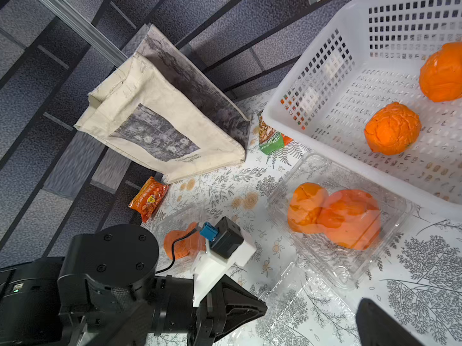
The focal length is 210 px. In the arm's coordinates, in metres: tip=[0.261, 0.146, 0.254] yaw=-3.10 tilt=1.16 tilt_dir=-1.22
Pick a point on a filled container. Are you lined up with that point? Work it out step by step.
Filled container: pixel (342, 276)
Spot straight below the gripper: (367, 334)
Error right in the image ≈ -0.013 m
Error up in the image ≈ 0.066 m
Image right, in the arm's axes = (cos(yaw), sin(yaw)) = (cos(-3.10), sin(-3.10)) = (-0.999, -0.042)
Image up, in the arm's axes = (-sin(yaw), cos(yaw)) = (0.042, -0.999)
Move = error right * image right + error up * image up = -0.013 * (-0.999, -0.042) + 0.066 * (0.042, -0.999) = (0.016, -0.065) m
Goal = tip + move = (0.261, 0.146) + (0.016, -0.065) = (0.277, 0.081) m
Distance to move = sqrt(0.016^2 + (-0.065)^2) = 0.067 m
Lined up (within 0.02 m)? 0.067 >= 0.02, so no
